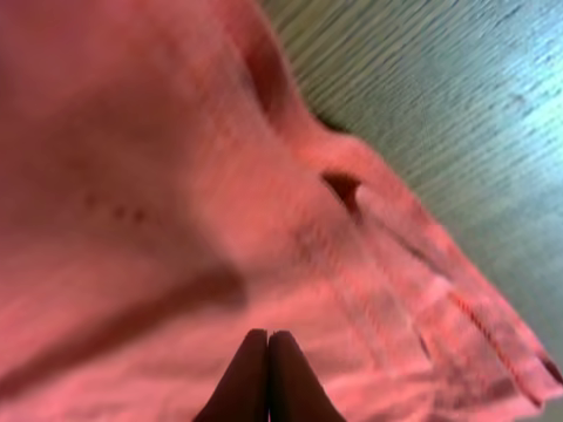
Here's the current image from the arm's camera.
- Depth estimate for the dark brown wooden table at column 506, row 106, please.
(A) 32 millimetres (B) 93 millimetres (C) 54 millimetres (D) 158 millimetres
- B
- I'd like to know the distance between the point at column 198, row 73 and the dark brown wooden table at column 506, row 106.
(A) 74 millimetres (B) 110 millimetres (C) 50 millimetres
- A
- Next: the point at column 503, row 346 or the point at column 384, row 29, which is closer to the camera?
(A) the point at column 384, row 29 (B) the point at column 503, row 346
- A
- Compared with the point at column 501, row 18, is the point at column 109, row 244 farther from the camera?
(A) Yes (B) No
- A
- Range to the point at column 99, row 389?
(A) 322 millimetres (B) 223 millimetres (C) 106 millimetres (D) 154 millimetres
- D
